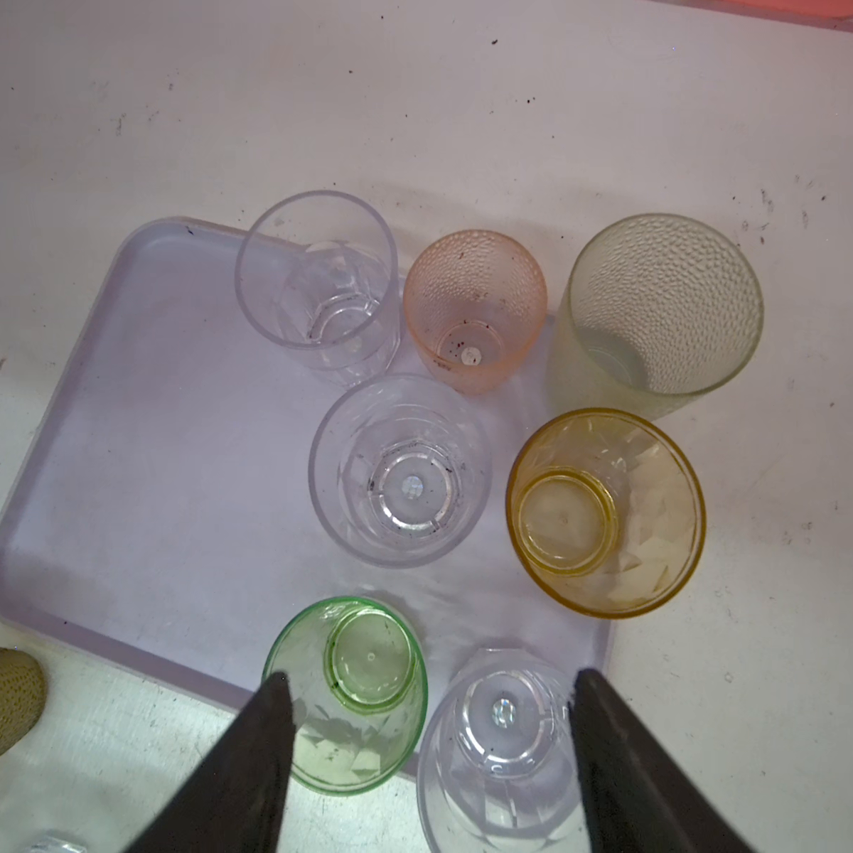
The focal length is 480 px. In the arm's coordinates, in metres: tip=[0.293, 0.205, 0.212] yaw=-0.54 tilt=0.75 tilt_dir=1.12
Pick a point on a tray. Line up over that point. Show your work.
Tray: pixel (161, 549)
Where the gripper would land: (445, 612)
Offset right in the image ≈ -0.180 m
Offset up in the image ≈ 0.036 m
Image right, in the arm's axes = (cos(yaw), sin(yaw)) = (cos(-0.54), sin(-0.54)) = (0.858, -0.514)
Image up, in the arm's axes = (-sin(yaw), cos(yaw)) = (0.514, 0.858)
Move = offset right × image right + offset up × image up = -0.180 × (0.858, -0.514) + 0.036 × (0.514, 0.858) = (-0.136, 0.123) m
Goal = tip + move = (0.293, 0.205) + (-0.136, 0.123) = (0.157, 0.328) m
Distance to move = √((-0.136)² + 0.123²) = 0.183 m
Lined up before moving (within 0.02 m)? 0.183 ≥ 0.02, so no
